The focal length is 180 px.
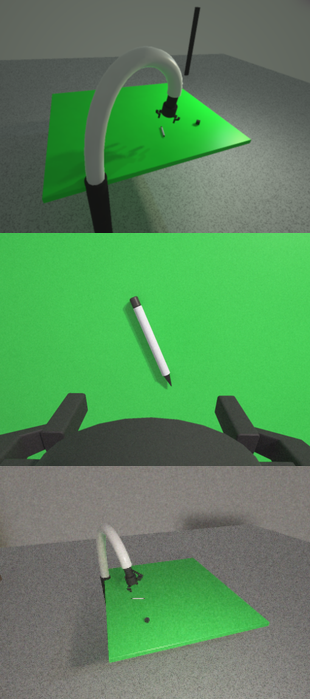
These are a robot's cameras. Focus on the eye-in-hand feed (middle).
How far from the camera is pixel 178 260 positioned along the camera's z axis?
0.175m

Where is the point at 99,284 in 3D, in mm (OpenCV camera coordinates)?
(-59, -69, 192)

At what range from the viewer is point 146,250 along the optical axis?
0.177 m

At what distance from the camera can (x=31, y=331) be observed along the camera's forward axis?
21.9 cm

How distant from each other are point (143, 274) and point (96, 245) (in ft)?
0.183

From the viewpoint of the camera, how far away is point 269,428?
21.0cm

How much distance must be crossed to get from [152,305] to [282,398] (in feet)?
0.570

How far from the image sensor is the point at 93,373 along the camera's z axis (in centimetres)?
22.3

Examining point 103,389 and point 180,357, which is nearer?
point 180,357

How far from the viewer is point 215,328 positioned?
18.7cm

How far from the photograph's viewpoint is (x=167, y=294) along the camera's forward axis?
0.607 ft

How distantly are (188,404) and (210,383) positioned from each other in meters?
0.037

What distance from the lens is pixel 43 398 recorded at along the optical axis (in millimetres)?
244

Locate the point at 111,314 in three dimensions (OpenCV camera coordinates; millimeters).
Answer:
(-48, -39, 199)

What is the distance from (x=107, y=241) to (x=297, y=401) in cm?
26.3

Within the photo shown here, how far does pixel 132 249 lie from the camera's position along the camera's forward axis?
0.585 ft

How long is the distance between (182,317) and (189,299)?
0.79 inches

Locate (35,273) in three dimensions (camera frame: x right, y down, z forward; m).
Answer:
(-0.132, -0.084, 0.199)
